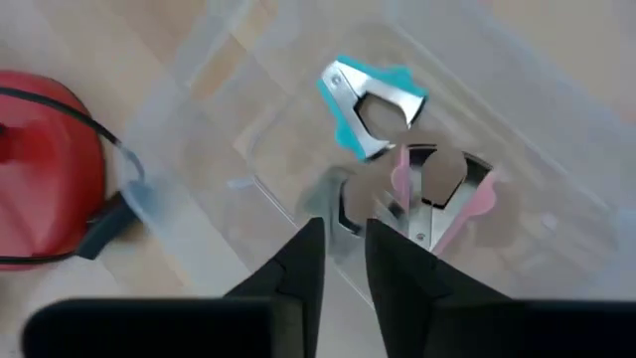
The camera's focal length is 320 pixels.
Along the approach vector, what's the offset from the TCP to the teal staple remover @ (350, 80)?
Approximately 7.3 cm.
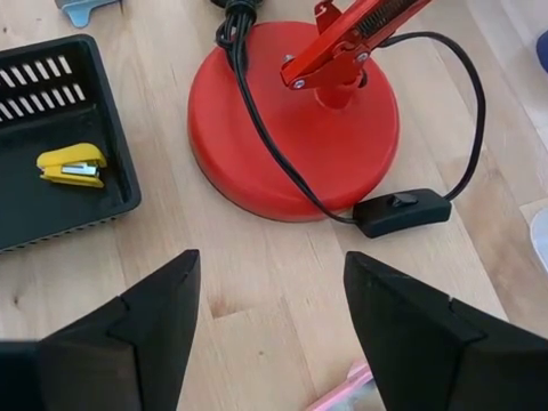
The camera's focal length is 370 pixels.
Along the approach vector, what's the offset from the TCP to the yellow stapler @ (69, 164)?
Approximately 12.9 cm.
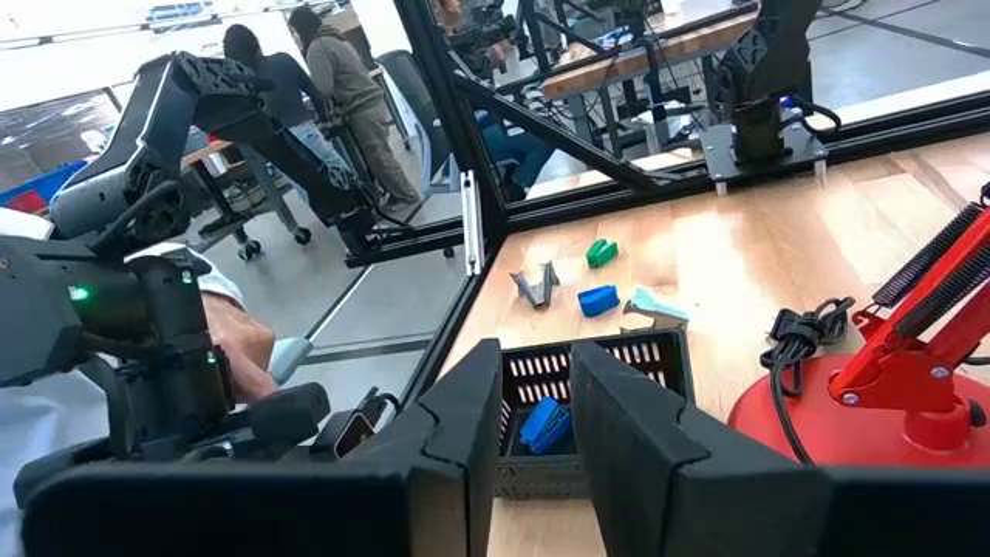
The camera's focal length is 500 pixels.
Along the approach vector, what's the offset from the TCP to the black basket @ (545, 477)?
Approximately 14.6 cm.
